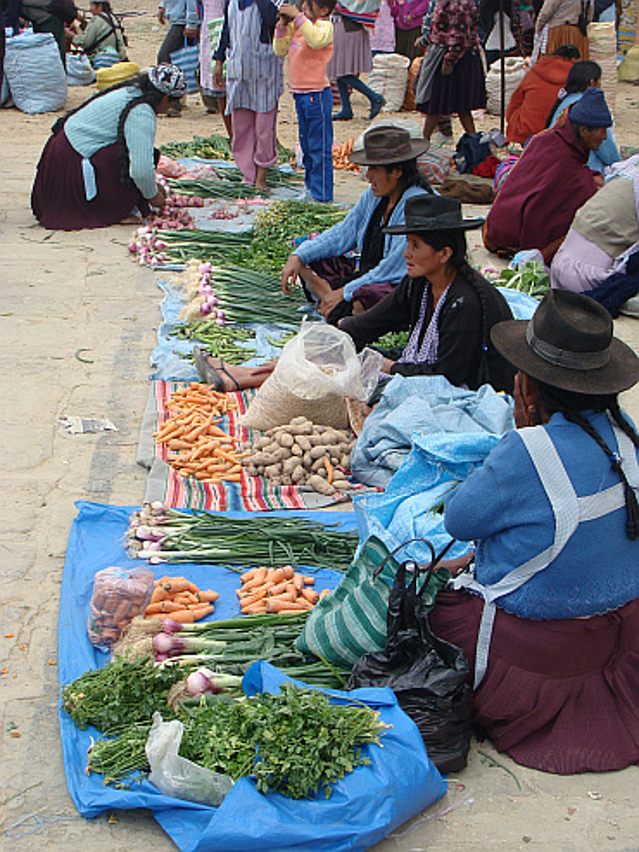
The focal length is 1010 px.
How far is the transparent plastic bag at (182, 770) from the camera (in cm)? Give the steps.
Edge pixels: (150, 726), (220, 805)
True size: about 27.1 cm
Size in pixels = sqrt((220 - 150)^2 + (805 - 726)^2) = 106 px
Depth = focal length * true size / size in pixels = 1010 * 27.1 / 106 = 258.2 cm
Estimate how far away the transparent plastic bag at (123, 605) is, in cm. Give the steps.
Edge pixels: (109, 567), (109, 647)
True size: about 26.6 cm
Size in pixels = 647 - 567 = 80 px
Depth = focal length * true size / size in pixels = 1010 * 26.6 / 80 = 335.8 cm
